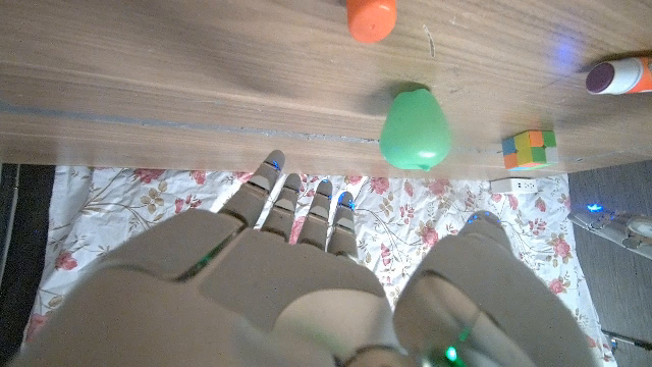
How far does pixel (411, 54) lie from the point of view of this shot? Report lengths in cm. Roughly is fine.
19
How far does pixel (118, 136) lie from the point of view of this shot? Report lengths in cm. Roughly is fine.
32
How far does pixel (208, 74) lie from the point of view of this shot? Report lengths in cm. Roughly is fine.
20
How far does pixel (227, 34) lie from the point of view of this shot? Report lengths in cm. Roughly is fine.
16
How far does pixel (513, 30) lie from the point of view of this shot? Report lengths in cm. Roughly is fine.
17
